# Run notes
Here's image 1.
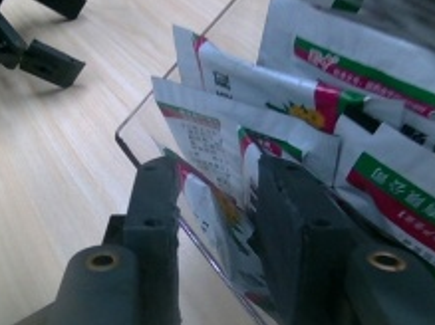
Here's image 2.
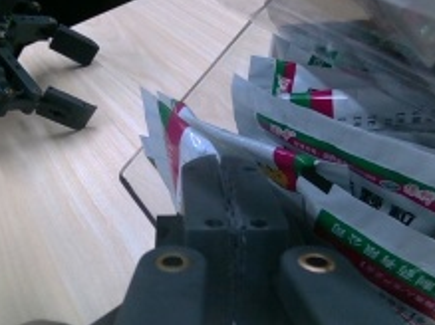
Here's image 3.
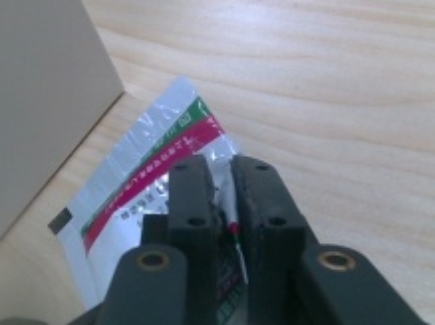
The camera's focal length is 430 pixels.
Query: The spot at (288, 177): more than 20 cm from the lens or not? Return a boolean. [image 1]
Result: False
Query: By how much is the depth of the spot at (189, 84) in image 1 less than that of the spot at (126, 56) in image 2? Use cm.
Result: 24.0 cm
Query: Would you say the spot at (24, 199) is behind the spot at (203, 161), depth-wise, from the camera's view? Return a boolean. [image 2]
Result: True
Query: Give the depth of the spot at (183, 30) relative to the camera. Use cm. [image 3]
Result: About 19.5 cm
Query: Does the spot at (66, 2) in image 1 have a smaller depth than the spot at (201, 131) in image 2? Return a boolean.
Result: False
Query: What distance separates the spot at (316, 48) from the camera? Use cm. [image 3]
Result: About 17.2 cm
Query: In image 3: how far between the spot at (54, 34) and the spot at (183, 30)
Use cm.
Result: About 7.0 cm
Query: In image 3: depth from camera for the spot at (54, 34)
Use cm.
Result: About 13.9 cm
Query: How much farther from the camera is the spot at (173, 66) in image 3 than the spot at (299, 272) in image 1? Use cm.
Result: 10.3 cm
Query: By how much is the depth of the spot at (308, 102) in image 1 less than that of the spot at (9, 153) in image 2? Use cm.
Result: 19.5 cm
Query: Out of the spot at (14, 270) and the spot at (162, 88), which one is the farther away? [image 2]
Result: The spot at (162, 88)
